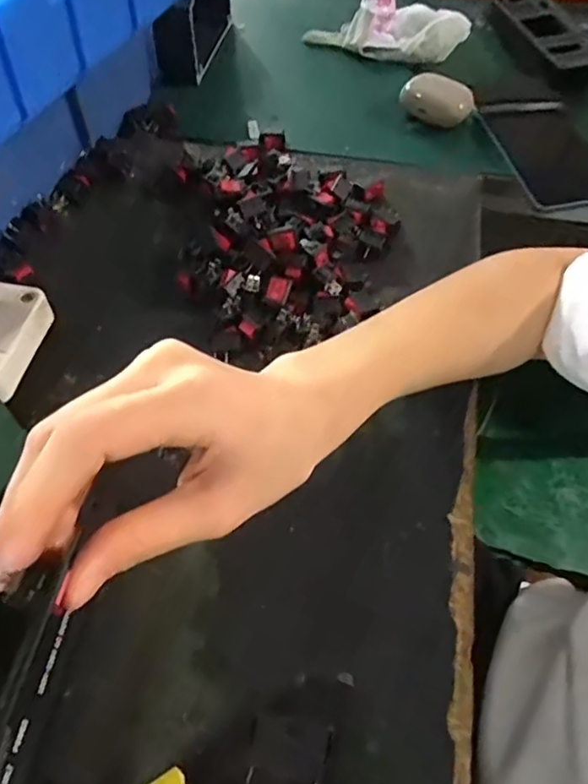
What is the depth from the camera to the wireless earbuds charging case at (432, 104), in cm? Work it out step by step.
Edges: (399, 101), (474, 101)
Physical size parallel to the image plane ≈ 6.4 cm
Apparent size = 474 − 399 = 75 px
Focal length ≈ 610 px
Depth = focal length × physical size / apparent size = 610 × 6.4 / 75 = 52.1 cm
